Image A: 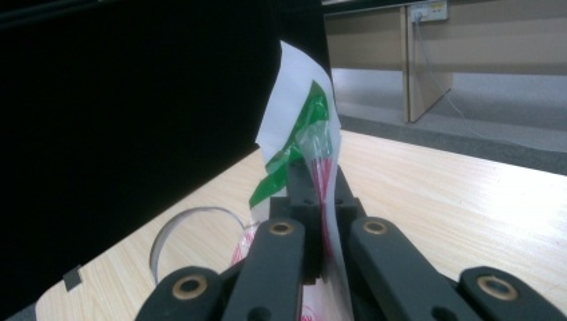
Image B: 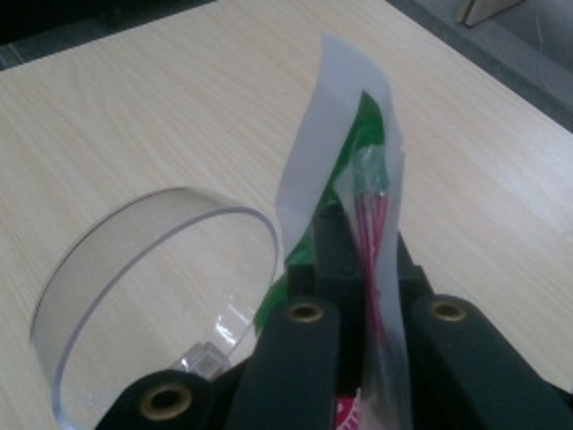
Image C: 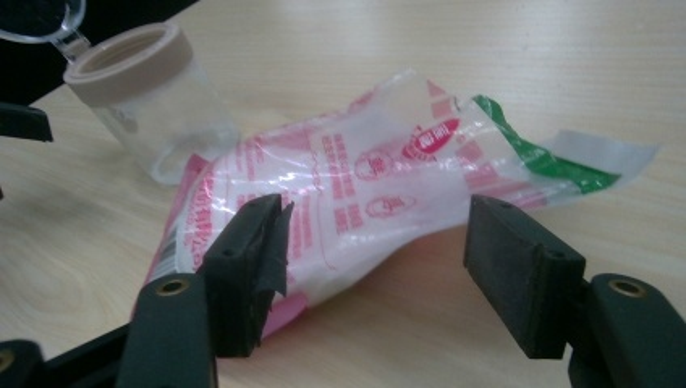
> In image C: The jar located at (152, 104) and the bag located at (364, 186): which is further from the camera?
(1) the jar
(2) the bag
(1) the jar
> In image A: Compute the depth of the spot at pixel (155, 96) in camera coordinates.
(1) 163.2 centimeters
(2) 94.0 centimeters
(2) 94.0 centimeters
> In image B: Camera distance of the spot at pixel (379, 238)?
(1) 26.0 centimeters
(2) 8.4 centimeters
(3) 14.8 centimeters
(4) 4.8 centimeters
(2) 8.4 centimeters
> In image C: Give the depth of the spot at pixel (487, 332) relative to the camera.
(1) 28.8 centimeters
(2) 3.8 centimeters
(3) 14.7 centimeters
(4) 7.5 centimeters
(3) 14.7 centimeters
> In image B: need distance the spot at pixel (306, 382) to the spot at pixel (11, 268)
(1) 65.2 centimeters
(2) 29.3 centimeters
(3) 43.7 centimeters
(2) 29.3 centimeters
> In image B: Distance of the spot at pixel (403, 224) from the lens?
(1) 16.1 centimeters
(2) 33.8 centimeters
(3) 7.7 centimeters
(2) 33.8 centimeters
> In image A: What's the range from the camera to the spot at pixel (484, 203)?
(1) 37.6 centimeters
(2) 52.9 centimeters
(1) 37.6 centimeters
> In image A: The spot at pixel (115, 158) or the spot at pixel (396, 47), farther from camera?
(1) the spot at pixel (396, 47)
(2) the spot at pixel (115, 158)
(1) the spot at pixel (396, 47)
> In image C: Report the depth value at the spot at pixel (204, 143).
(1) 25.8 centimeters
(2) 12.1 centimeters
(1) 25.8 centimeters
